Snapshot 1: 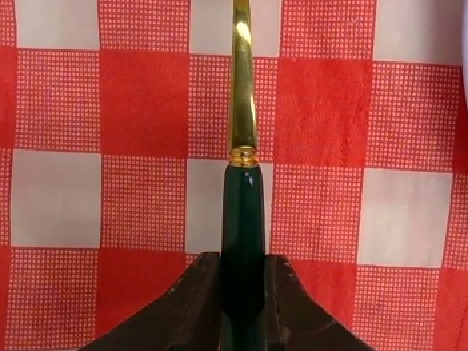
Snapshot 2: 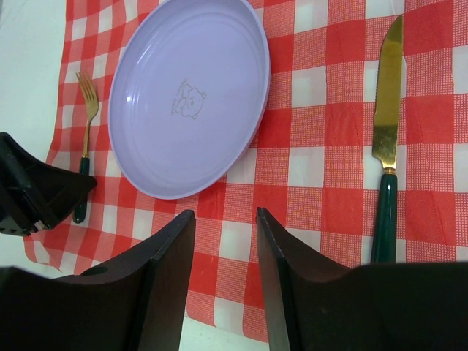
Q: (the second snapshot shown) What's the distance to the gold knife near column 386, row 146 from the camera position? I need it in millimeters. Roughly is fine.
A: ~199 mm
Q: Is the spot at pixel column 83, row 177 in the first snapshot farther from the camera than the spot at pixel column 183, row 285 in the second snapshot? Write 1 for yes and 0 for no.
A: 1
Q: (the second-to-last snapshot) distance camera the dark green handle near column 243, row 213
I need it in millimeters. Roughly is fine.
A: ~141 mm
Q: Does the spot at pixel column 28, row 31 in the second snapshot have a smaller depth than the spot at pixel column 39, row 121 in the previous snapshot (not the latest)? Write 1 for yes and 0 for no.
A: 0
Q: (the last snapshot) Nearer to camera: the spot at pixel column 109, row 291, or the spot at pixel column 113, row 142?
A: the spot at pixel column 109, row 291
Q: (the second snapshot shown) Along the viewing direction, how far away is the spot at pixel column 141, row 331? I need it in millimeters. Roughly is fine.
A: ~66 mm
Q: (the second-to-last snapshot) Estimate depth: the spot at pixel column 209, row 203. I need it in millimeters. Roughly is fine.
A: ~172 mm
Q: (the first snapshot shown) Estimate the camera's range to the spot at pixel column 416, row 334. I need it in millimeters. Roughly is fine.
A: ~168 mm
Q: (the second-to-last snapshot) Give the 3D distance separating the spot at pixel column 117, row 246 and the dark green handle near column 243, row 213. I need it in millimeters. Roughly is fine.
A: ~56 mm
